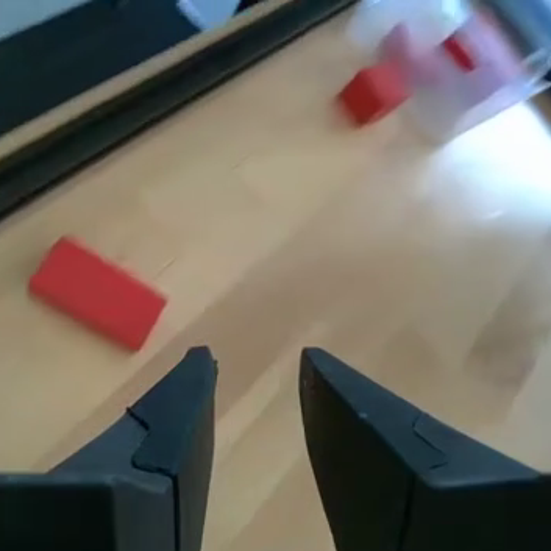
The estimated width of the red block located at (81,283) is 1.2 in.
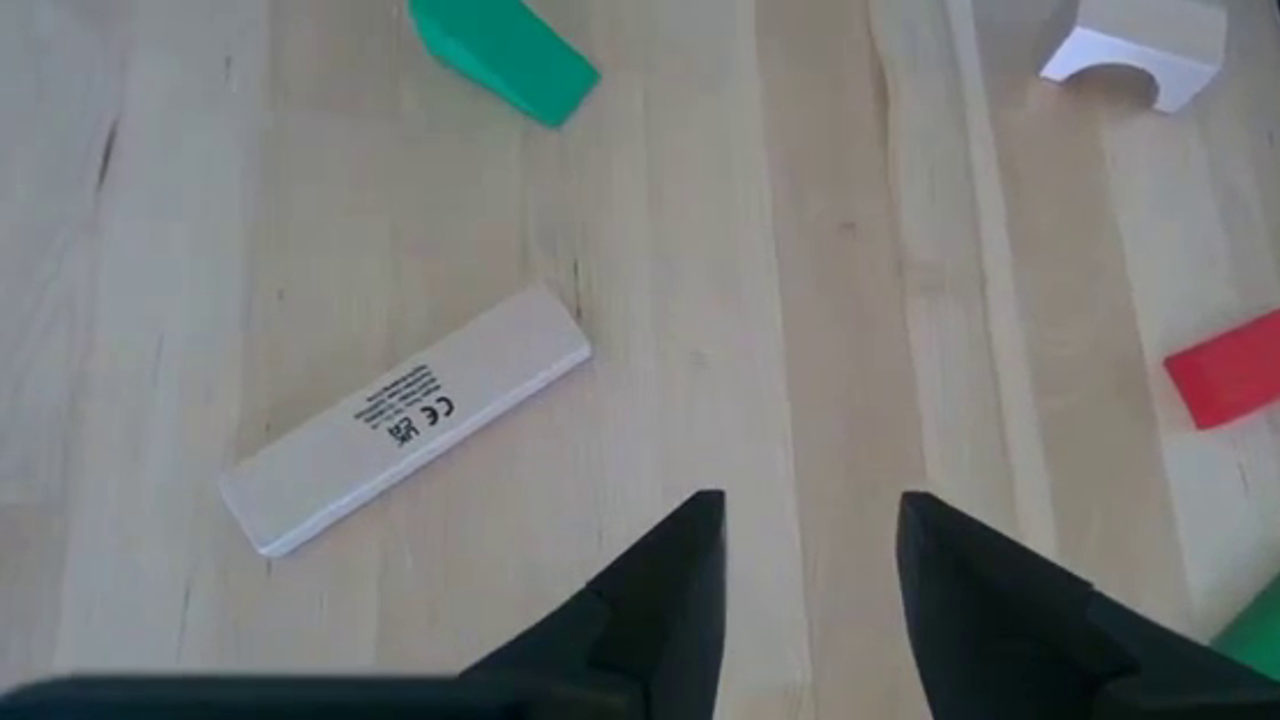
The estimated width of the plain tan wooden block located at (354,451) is 1.2 in.
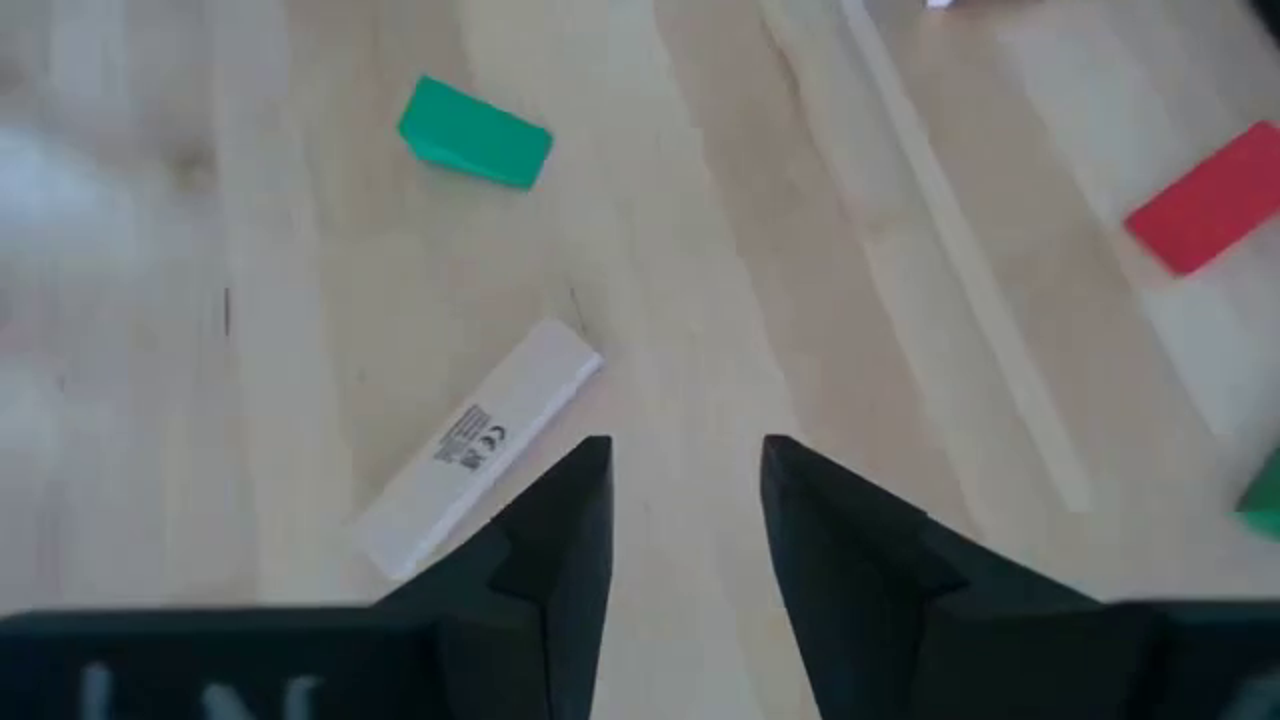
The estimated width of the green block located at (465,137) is 1.3 in.
